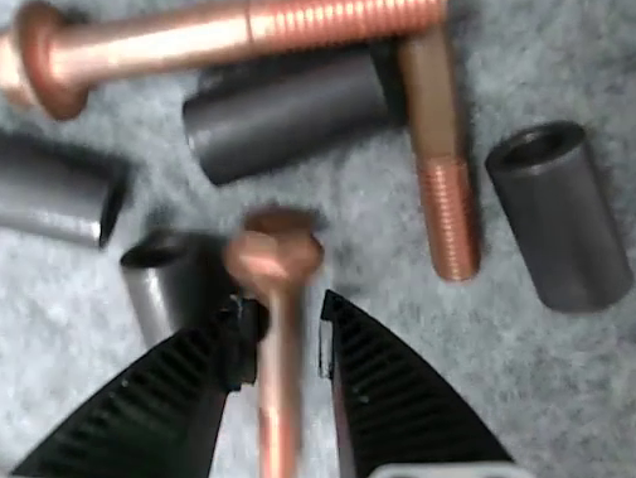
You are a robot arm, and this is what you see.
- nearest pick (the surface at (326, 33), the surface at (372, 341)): The surface at (326, 33)
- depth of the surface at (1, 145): 11 cm
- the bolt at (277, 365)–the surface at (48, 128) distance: 7 cm
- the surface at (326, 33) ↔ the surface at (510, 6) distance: 4 cm
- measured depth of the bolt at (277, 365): 13 cm
